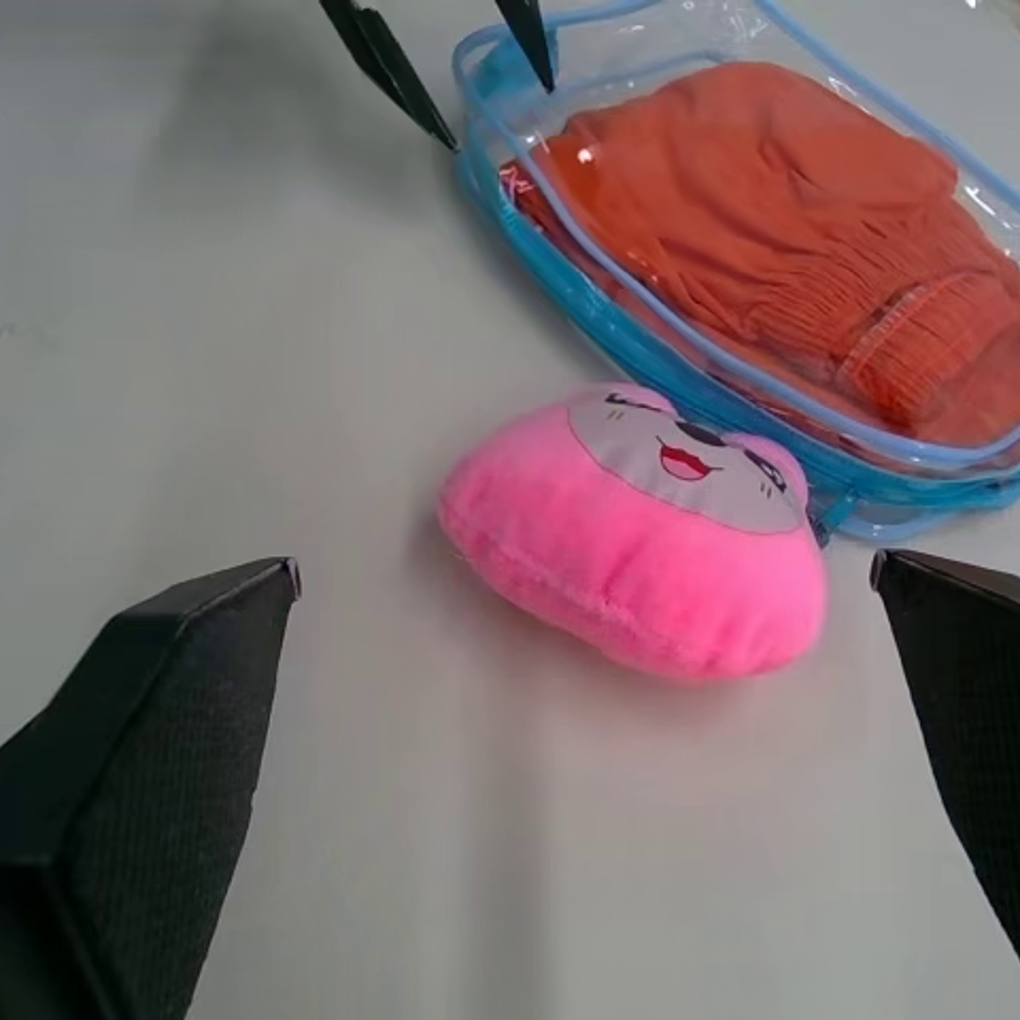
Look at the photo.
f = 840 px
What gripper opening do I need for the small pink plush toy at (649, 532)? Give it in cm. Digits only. 5.9
